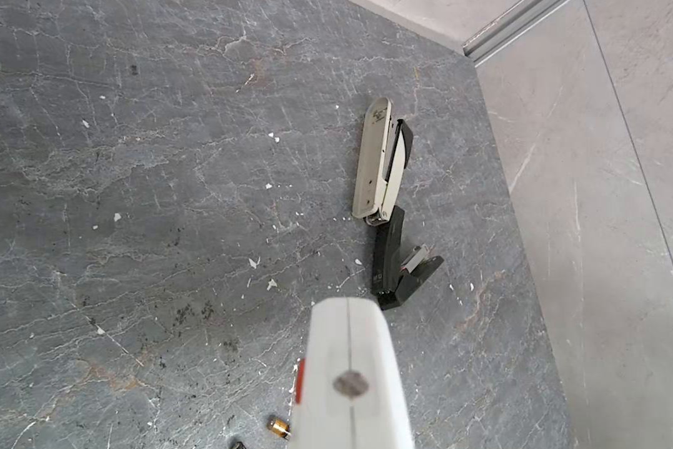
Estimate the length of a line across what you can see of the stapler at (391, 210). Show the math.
Physical size ≈ 21.9 cm
Endpoints: (367, 110), (412, 294)
Size in the image = √((412 - 367)² + (294 - 110)²) = 189 px
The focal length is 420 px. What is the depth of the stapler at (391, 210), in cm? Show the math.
Distance = focal length · physical size / size in the image = 420 · 21.9 / 189 = 48.7 cm
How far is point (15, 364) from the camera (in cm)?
25.3
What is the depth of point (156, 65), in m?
0.361
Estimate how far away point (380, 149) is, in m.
0.485
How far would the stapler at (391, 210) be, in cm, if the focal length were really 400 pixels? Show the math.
Distance = focal length · physical size / size in the image = 400 · 21.9 / 189 = 46.3 cm
